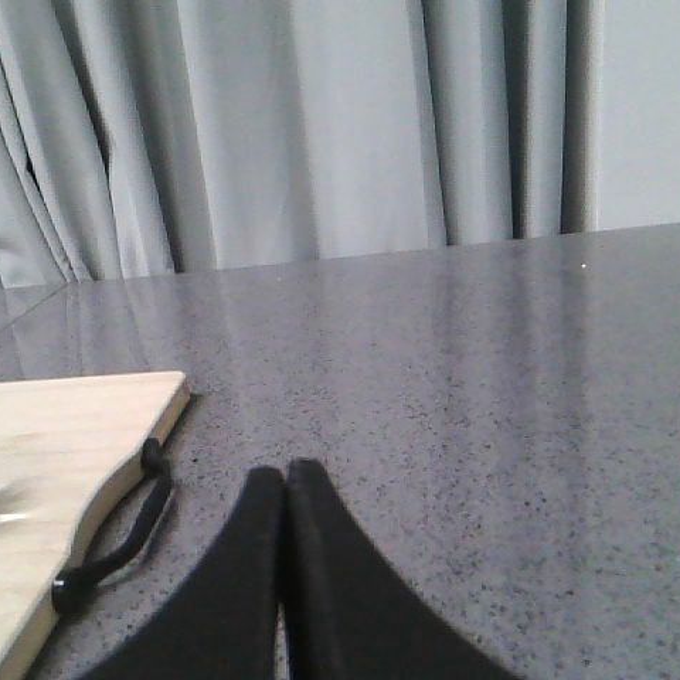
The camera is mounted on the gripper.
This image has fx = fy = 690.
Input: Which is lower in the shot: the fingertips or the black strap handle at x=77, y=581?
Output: the black strap handle at x=77, y=581
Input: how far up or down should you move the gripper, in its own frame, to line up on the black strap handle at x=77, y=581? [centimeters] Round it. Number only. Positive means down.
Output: 11
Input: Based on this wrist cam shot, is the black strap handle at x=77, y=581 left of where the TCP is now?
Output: yes
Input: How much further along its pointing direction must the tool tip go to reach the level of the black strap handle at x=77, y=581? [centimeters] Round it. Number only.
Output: 11
